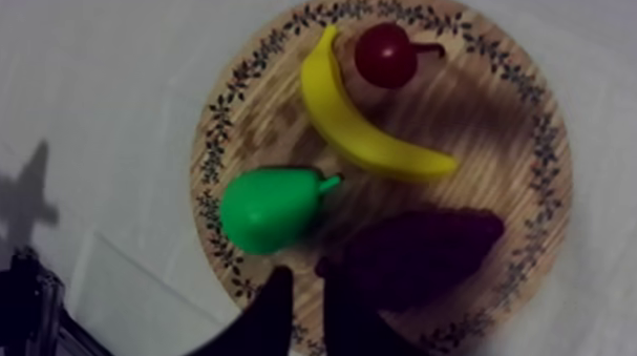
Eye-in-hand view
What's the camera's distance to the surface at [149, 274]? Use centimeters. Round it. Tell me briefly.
The camera is 37 cm from the surface at [149, 274].
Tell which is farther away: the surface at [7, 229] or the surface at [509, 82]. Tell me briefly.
I'd go with the surface at [7, 229].
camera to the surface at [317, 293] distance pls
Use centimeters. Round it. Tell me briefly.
32 cm from the camera.
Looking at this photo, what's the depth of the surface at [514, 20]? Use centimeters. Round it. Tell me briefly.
That's 29 cm.
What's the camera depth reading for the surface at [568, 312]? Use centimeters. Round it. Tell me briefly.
26 cm.
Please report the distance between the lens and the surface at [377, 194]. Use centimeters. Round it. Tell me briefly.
Estimated at 31 cm.
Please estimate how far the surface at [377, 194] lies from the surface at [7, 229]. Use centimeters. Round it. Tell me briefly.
Best guess: 52 cm.
